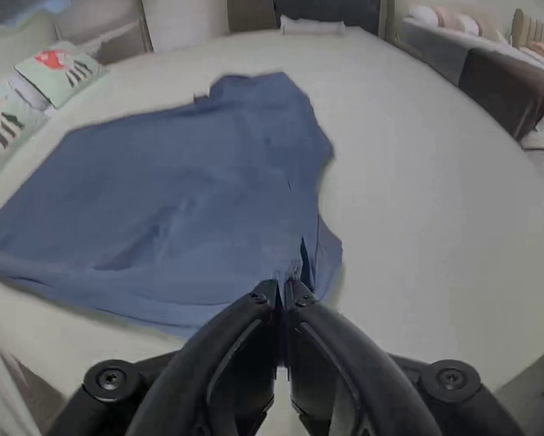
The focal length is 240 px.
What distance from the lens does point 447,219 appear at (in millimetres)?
226

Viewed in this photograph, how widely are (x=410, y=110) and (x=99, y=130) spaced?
0.667 meters

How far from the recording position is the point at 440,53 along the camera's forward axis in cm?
128.2

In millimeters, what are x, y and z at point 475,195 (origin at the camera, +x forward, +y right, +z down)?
(239, 269, -19)

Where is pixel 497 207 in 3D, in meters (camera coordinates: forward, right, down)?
(0.222, 0.299, 0.000)

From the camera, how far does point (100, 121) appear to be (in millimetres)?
481

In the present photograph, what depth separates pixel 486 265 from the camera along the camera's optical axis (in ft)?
0.606

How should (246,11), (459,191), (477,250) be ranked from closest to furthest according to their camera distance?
1. (477,250)
2. (459,191)
3. (246,11)

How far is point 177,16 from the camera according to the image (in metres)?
1.894

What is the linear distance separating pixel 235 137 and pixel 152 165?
0.117 m

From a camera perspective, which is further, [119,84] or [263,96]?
[119,84]

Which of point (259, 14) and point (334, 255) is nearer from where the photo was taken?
point (334, 255)

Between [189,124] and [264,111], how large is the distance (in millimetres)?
128

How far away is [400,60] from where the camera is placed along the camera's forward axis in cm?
57.2

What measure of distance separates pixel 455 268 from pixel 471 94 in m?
1.700

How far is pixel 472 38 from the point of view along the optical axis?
1115 millimetres

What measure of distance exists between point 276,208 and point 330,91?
0.341m

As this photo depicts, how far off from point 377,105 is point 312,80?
178 mm

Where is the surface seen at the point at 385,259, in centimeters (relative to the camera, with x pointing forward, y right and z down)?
(21.1, 10.8, 4.2)

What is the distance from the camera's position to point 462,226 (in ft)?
0.715

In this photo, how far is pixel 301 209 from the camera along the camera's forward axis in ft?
0.773

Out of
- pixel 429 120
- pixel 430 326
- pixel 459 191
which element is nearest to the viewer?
pixel 430 326

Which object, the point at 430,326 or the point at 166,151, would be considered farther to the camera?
the point at 166,151
